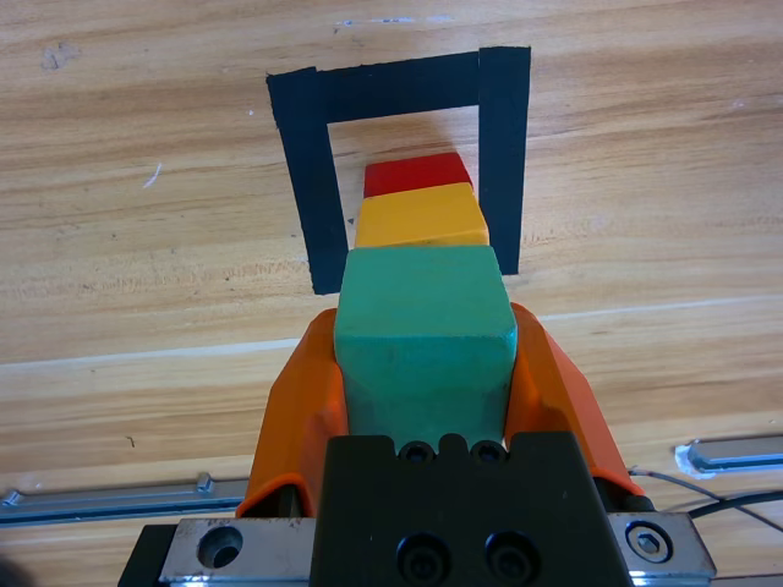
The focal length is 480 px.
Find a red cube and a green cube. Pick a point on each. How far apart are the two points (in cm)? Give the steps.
Red cube: pixel (417, 175), depth ≈ 18.5 cm
Green cube: pixel (422, 333), depth ≈ 10.7 cm
Difference across the image ≈ 5.5 cm
Depth difference = 18.5 − 10.7 = 7.8 cm
Total distance = √(difference across the image² + depth difference²) = √(5.5² + 7.8²) = 9.5 cm
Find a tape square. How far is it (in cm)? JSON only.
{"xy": [305, 182], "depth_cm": 21.1}
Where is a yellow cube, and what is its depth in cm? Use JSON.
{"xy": [422, 219], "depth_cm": 15.1}
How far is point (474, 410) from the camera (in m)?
0.117
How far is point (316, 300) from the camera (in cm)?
24.6
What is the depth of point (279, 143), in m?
0.201
